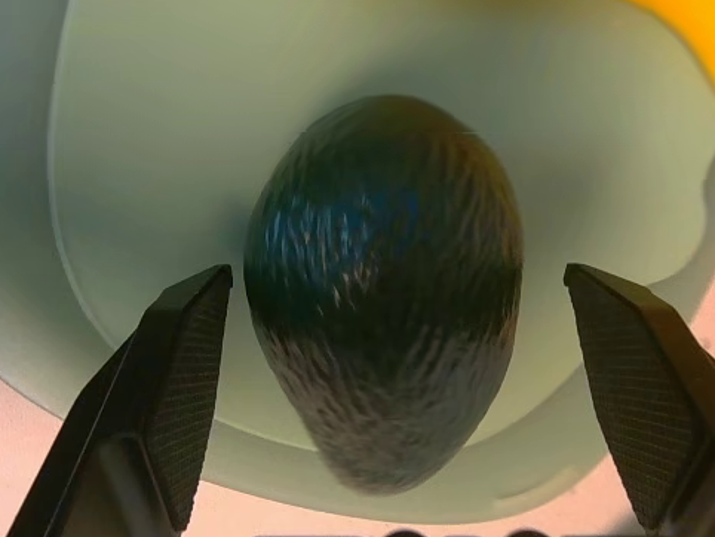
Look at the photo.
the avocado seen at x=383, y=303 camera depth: 4.3 in
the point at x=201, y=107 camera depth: 5.3 in
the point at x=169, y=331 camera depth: 3.9 in
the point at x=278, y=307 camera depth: 4.7 in
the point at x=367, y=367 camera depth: 4.5 in
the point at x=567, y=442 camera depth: 7.2 in
